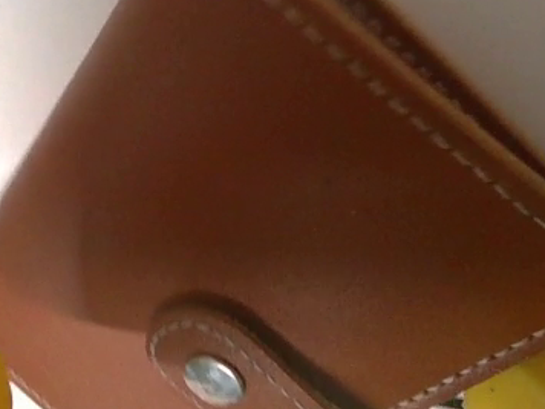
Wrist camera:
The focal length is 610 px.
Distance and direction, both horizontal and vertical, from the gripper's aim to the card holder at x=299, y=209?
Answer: right: 0.7 cm, up: 3.5 cm
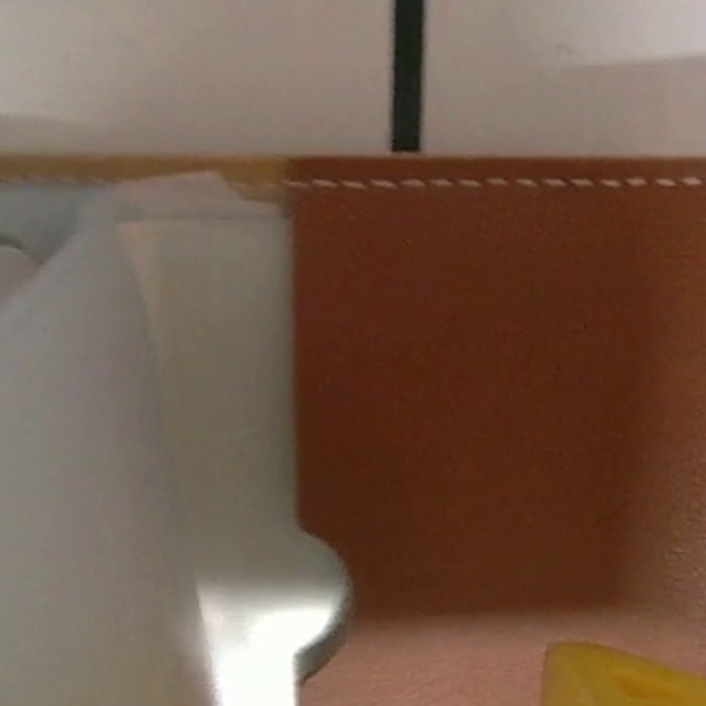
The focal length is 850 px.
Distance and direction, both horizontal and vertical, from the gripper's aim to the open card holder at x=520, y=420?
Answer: right: 1.8 cm, up: 2.5 cm
